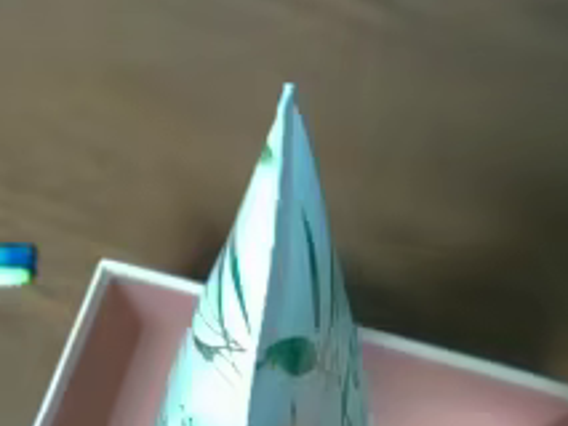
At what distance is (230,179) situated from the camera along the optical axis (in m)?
0.444

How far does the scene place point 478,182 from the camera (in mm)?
441

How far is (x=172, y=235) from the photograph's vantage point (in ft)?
1.416

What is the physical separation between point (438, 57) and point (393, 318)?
0.149 meters

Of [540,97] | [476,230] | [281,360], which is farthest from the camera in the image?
[540,97]

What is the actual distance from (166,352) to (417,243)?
133 mm

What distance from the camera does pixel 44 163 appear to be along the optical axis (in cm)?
44.8

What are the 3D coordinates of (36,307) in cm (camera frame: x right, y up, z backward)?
(-12.0, -4.6, -41.8)

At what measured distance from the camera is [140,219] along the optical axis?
43.5 centimetres

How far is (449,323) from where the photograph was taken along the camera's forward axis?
41.3cm

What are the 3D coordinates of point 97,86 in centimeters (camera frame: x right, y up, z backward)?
(-10.1, 6.9, -46.6)

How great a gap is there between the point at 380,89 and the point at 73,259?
0.183 meters

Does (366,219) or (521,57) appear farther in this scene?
(521,57)

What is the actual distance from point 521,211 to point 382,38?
0.400 feet

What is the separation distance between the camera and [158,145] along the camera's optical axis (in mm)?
452

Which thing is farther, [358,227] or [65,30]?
[65,30]

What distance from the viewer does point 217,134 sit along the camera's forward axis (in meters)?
0.454
